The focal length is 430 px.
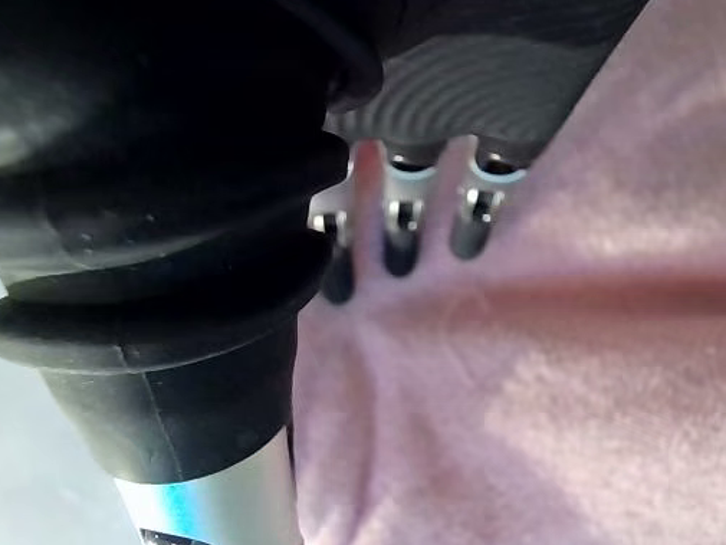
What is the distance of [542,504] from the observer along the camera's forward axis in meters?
0.165

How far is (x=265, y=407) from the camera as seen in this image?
2.85 inches

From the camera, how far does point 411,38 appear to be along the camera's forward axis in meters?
0.064

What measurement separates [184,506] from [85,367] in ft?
0.118

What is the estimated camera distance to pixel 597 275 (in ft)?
0.516

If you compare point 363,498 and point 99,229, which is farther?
point 363,498

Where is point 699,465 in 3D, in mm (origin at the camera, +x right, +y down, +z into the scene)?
(113, 65, 136)

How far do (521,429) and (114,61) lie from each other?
172 mm

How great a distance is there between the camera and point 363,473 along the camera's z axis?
0.617 ft

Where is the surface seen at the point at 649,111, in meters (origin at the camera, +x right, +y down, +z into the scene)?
(0.097, -0.055, 0.151)

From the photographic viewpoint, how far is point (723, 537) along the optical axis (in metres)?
0.133

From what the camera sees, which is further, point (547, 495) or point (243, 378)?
point (547, 495)

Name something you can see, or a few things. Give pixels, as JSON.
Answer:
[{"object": "cloth", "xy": [624, 384]}]

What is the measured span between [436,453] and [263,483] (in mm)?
120

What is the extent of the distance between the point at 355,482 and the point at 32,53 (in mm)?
189

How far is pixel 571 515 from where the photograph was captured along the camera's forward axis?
0.524 ft

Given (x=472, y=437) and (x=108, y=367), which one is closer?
(x=108, y=367)

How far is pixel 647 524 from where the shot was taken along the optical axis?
145 millimetres
